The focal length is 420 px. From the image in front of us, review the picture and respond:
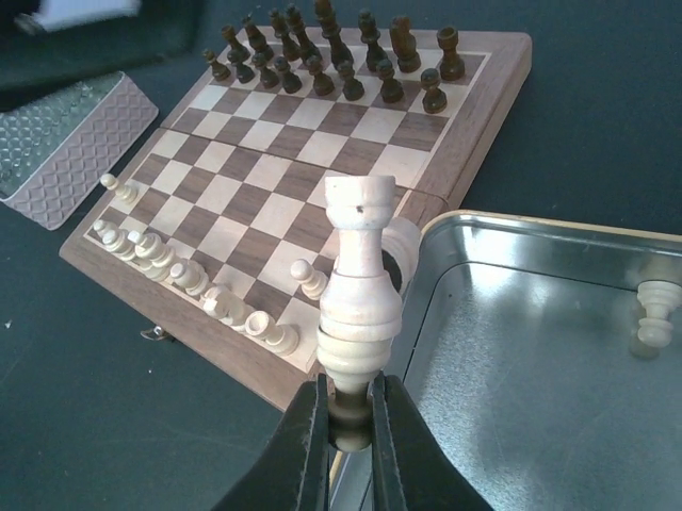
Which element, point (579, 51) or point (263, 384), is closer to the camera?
point (263, 384)

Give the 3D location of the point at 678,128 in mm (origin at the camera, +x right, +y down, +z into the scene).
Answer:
(193, -73, 233)

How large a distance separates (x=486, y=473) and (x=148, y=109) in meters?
0.448

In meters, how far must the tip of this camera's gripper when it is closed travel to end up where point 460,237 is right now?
0.130

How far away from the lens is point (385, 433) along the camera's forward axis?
0.067 metres

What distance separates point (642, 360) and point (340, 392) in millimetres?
167

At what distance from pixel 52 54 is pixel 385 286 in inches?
3.60

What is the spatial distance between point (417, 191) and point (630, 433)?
0.154 metres

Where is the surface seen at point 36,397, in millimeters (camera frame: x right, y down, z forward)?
(-226, 106, 310)

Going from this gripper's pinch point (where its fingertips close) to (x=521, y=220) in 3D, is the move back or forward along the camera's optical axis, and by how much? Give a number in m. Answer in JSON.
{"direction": "forward", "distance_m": 0.084}

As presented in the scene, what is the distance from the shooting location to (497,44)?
28.3 cm

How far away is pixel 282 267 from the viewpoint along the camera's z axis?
25.4 centimetres

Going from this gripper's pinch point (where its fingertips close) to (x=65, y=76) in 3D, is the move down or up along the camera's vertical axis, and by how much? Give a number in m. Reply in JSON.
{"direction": "up", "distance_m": 0.075}

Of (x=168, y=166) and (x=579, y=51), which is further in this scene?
(x=168, y=166)

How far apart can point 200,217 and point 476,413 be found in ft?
0.730

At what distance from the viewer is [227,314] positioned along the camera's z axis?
220 mm

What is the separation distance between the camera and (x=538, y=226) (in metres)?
0.178

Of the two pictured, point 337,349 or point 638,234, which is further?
point 638,234

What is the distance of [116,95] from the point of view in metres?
0.409

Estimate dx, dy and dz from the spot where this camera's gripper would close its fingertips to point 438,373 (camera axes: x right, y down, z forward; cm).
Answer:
(4.9, 2.6, 11.8)

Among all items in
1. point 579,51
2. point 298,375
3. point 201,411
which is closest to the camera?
point 298,375

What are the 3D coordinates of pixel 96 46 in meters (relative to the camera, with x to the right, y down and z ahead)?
(-0.053, -0.047, 0.092)

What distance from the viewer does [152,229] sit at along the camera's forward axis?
318 millimetres

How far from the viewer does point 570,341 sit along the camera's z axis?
198 mm

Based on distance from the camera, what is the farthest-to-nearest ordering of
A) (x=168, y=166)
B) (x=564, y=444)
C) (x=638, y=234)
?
(x=168, y=166) → (x=564, y=444) → (x=638, y=234)

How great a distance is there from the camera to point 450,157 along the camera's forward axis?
24.9 centimetres
